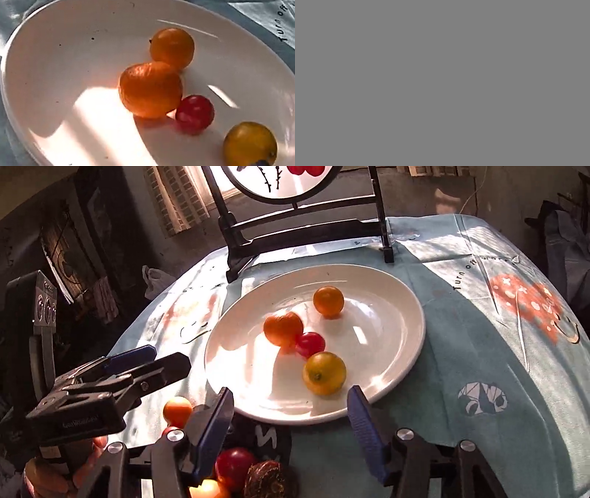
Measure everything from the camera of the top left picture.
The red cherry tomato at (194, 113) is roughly 3 centimetres across.
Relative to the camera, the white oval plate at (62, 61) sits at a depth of 28 centimetres.
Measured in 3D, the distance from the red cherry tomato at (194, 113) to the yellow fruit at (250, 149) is 5 centimetres.
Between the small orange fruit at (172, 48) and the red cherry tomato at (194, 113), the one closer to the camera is the red cherry tomato.
